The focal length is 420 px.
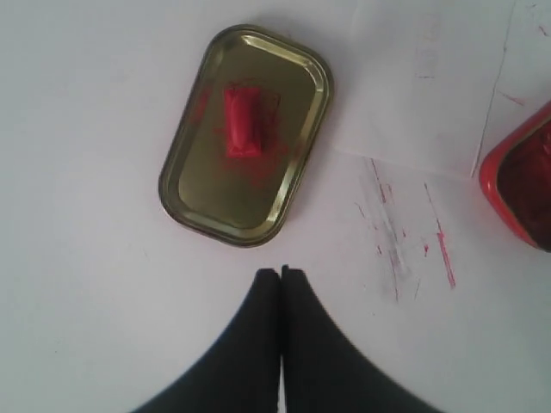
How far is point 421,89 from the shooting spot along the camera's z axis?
0.934ft

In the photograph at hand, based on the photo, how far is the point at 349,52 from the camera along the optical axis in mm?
281

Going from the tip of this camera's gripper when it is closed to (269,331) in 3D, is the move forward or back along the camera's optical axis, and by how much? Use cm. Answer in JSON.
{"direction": "back", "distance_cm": 3.6}

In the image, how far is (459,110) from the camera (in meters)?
0.29

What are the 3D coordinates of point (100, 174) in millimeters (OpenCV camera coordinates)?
(-112, -9, 276)

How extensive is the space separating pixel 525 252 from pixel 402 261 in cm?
8.7

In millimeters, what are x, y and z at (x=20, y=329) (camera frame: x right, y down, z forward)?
(-166, 92, 280)

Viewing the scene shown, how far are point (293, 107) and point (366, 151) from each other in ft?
0.19

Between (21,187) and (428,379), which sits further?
(428,379)

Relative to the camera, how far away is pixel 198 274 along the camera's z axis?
11.19 inches

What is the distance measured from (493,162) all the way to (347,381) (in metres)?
0.25

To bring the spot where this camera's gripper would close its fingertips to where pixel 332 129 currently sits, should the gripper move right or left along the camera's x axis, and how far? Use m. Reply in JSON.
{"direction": "right", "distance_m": 0.037}

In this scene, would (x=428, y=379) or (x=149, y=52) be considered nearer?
(x=149, y=52)

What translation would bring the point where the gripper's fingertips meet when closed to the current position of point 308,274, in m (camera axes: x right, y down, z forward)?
(0.022, 0.028, 0.170)

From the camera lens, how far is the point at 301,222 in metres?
0.29

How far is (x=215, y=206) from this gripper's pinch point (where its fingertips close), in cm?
16.7

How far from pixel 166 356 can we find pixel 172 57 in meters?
0.20

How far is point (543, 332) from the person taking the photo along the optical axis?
11.96 inches

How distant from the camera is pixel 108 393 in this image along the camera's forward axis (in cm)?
28.6

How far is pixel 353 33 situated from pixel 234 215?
143 mm

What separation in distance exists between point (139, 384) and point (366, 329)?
15.7 cm

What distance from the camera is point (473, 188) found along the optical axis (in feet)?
0.96

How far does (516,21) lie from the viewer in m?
0.28

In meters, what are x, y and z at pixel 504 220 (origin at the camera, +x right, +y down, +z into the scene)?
(0.152, 0.022, 0.284)
